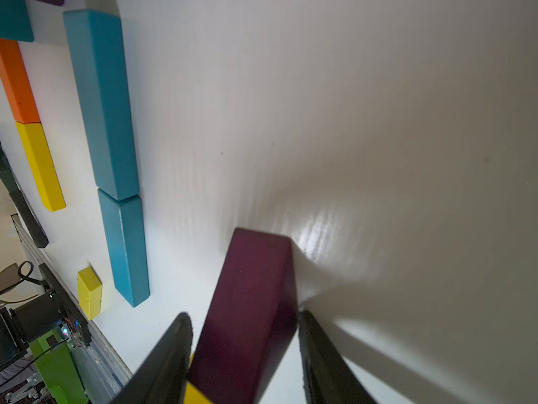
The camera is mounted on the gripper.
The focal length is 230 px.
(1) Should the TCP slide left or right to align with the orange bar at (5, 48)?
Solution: left
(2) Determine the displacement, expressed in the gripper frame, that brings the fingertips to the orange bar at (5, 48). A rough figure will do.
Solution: 8 in to the left, then 4 in up, then 6 in forward
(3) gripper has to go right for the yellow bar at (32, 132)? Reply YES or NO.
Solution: NO
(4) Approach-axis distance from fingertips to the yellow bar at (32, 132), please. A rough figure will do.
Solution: 6 in
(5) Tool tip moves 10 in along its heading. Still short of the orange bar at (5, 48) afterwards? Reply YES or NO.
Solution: NO
